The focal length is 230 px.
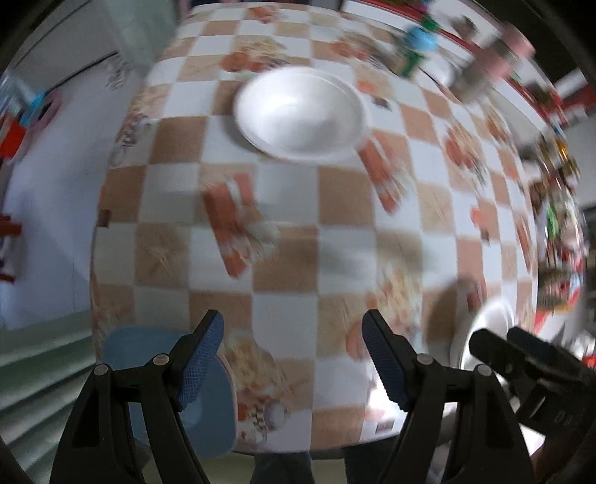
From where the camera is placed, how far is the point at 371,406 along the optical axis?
8.43 inches

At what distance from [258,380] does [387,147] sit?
306 millimetres

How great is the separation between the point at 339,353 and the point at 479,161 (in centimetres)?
38.0

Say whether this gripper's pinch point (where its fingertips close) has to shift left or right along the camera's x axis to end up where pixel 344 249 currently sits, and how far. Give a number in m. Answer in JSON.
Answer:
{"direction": "right", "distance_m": 0.053}

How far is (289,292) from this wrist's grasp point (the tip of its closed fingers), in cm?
8.8

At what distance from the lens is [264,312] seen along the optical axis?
0.702 ft

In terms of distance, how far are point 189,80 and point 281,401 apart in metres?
0.411

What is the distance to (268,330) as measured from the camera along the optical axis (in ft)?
0.698

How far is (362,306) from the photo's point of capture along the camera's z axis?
0.225m

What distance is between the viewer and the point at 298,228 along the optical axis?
225mm

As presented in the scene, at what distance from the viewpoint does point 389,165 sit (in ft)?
0.798

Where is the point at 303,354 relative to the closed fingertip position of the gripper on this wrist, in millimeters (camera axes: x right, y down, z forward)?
(11, 66, 83)

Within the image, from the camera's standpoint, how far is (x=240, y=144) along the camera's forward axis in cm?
22.6

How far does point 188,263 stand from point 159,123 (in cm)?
17.9

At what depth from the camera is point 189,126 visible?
0.716 ft

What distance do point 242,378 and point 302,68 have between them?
0.342 metres

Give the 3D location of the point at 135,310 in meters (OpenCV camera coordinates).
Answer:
(-0.166, 0.060, 0.196)

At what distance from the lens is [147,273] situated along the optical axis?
0.202m

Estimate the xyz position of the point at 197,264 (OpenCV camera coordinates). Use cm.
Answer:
(-9.3, 1.0, 21.1)

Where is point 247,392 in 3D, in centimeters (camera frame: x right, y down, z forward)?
(-4.6, 14.5, 20.3)

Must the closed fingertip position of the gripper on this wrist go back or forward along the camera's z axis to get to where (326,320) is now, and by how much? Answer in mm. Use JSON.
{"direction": "forward", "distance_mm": 89}

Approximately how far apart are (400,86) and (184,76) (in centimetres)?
32.6
